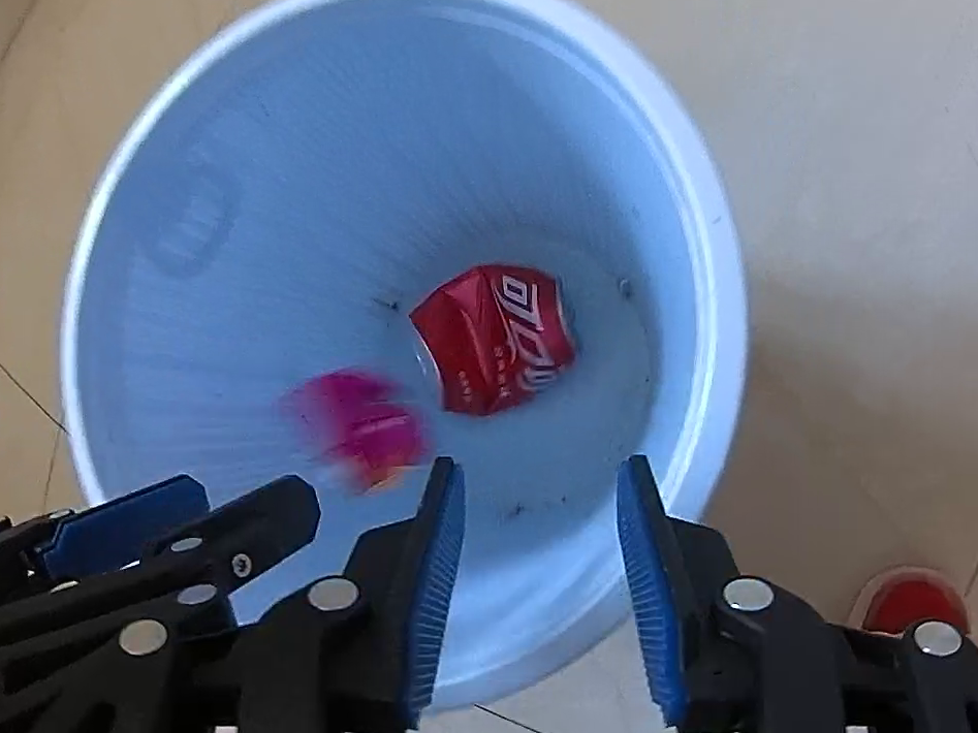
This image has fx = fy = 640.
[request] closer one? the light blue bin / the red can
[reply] the light blue bin
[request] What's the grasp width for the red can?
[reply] 8.0 cm
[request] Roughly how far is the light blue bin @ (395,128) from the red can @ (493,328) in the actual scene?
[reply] 14.5 cm
